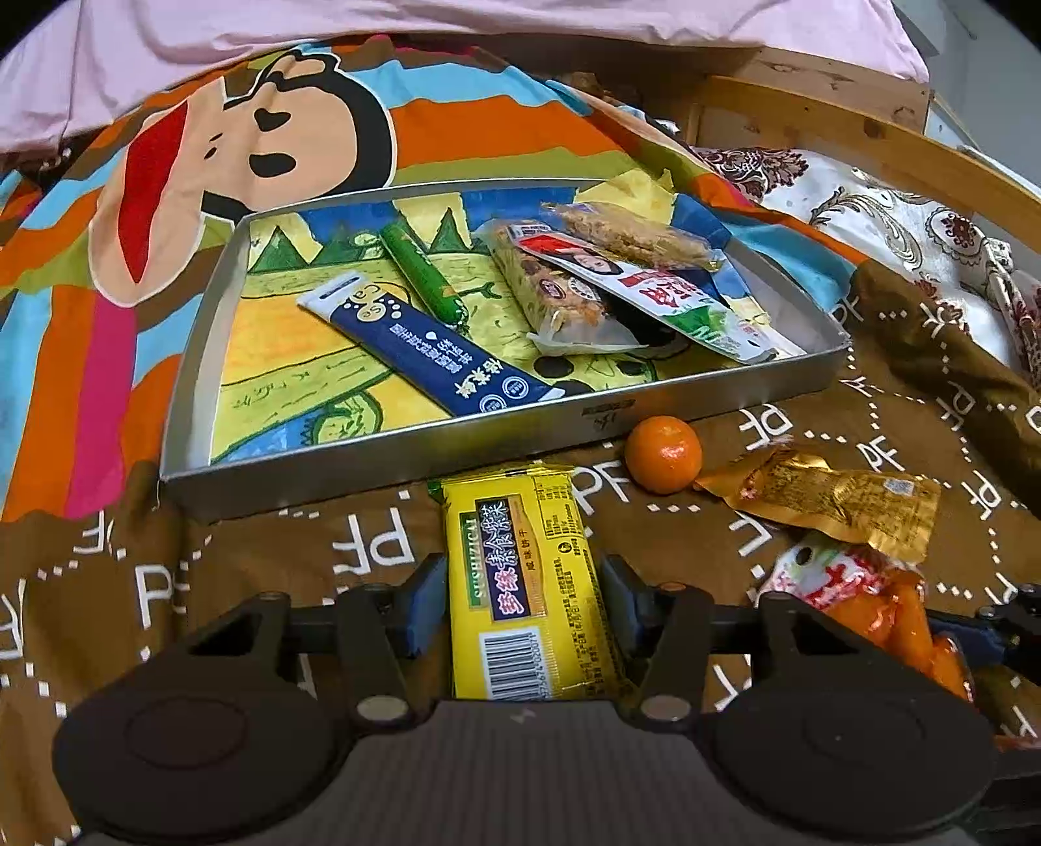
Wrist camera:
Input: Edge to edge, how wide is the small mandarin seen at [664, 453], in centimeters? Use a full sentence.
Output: The breadth of the small mandarin seen at [664, 453] is about 3.4 centimeters.
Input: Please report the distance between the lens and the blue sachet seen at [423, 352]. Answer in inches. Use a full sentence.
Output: Seen from the camera, the blue sachet seen at [423, 352] lies at a depth of 9.2 inches.
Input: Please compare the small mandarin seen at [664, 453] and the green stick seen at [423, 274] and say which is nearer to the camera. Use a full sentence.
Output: Between the small mandarin seen at [664, 453] and the green stick seen at [423, 274], the one more in the foreground is the small mandarin.
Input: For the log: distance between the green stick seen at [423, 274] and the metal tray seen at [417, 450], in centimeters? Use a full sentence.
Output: The green stick seen at [423, 274] and the metal tray seen at [417, 450] are 13.9 centimeters apart.
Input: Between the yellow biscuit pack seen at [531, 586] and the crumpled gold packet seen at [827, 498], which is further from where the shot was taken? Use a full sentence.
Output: Between the crumpled gold packet seen at [827, 498] and the yellow biscuit pack seen at [531, 586], the more distant from the lens is the crumpled gold packet.
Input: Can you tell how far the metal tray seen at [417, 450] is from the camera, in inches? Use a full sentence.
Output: The metal tray seen at [417, 450] has a depth from the camera of 7.1 inches.
